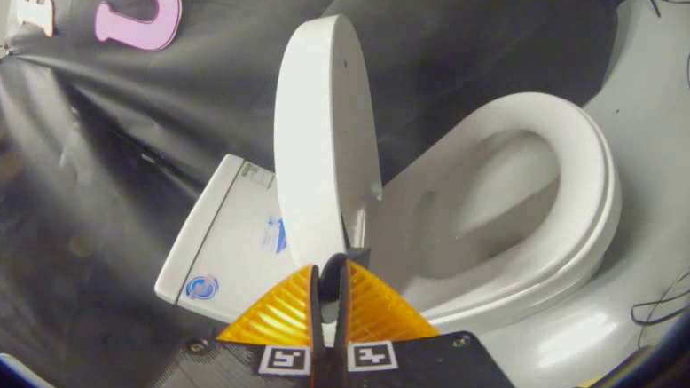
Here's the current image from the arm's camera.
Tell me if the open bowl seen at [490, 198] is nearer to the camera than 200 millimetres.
nope
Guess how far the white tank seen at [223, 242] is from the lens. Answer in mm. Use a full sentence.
Along the camera's viewing axis, the white tank seen at [223, 242] is 425 millimetres out.
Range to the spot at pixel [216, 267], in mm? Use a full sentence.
In this image, the depth of the spot at pixel [216, 267] is roughly 394 millimetres.
